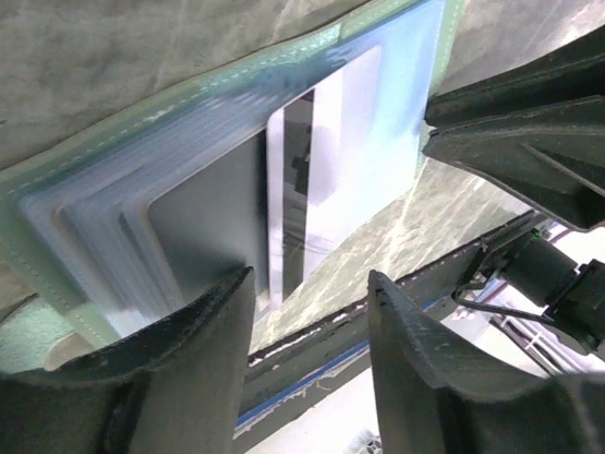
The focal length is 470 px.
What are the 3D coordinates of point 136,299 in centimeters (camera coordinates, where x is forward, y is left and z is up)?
(13.1, 4.5, -2.0)

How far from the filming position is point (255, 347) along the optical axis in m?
0.25

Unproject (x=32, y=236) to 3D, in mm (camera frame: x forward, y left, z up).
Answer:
(110, 61, -2)

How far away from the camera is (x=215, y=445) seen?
0.10m

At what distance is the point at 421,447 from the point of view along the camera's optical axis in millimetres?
62

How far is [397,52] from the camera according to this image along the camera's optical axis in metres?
0.15

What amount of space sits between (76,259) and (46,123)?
0.105 ft

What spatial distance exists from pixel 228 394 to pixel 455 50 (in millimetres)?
158

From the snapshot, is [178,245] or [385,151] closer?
[178,245]

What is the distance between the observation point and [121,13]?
9.8 centimetres

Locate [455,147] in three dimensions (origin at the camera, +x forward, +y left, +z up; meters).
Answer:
(0.179, -0.059, 0.031)

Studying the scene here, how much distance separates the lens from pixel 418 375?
6.8 centimetres

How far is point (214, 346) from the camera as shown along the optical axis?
97 millimetres

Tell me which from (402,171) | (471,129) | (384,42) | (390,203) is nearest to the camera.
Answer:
(384,42)

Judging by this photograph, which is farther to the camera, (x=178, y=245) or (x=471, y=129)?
(x=471, y=129)

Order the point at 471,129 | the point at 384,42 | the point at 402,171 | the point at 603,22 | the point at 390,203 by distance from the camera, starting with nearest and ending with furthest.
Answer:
the point at 384,42
the point at 471,129
the point at 402,171
the point at 390,203
the point at 603,22

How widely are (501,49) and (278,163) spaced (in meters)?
0.15

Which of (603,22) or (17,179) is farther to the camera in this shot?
(603,22)

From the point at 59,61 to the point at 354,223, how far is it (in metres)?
0.14

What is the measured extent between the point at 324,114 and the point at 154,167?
5.3cm

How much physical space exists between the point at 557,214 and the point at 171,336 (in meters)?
0.17

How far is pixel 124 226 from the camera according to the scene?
10.8 cm

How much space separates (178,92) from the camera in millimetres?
118
